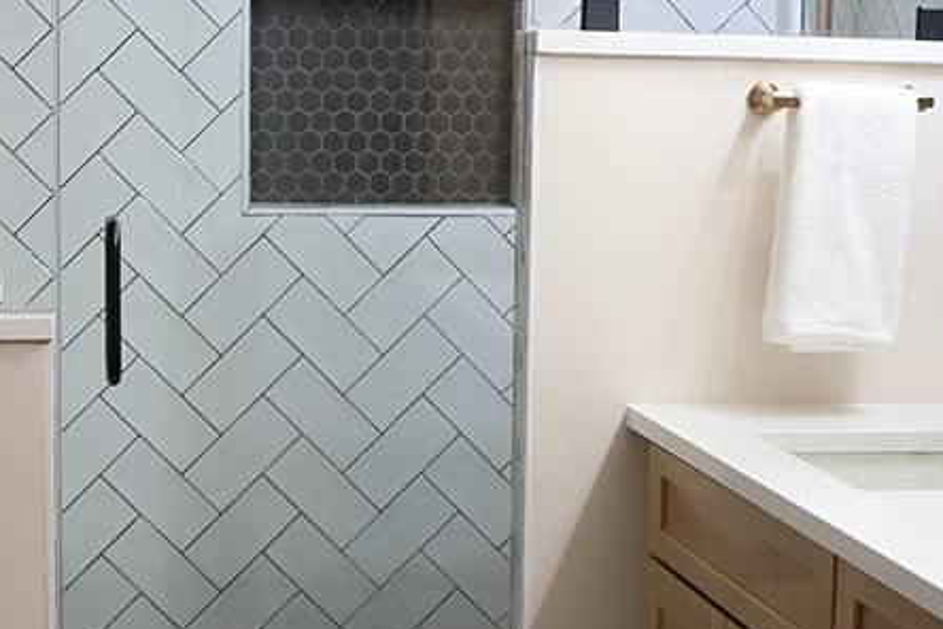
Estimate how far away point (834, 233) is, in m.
3.129
